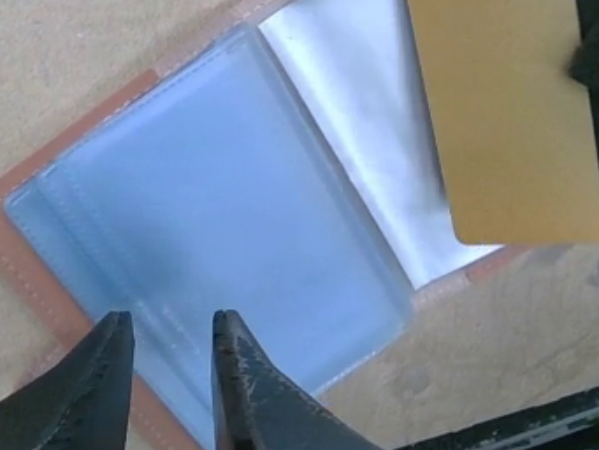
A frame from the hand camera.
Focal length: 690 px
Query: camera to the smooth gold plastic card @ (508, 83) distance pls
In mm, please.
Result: 162
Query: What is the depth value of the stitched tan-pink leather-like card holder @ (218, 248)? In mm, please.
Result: 174
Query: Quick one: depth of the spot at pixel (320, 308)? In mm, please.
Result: 192
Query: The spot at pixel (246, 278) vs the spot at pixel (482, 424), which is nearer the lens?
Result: spot at pixel (246, 278)
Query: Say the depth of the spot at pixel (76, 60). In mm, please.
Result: 154
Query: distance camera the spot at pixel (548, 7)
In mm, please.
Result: 151
